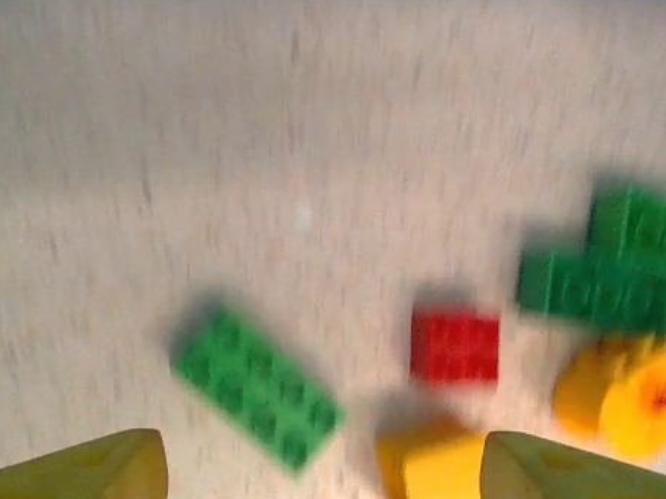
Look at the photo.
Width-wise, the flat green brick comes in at 3.0 cm.
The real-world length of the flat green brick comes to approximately 7.1 cm.
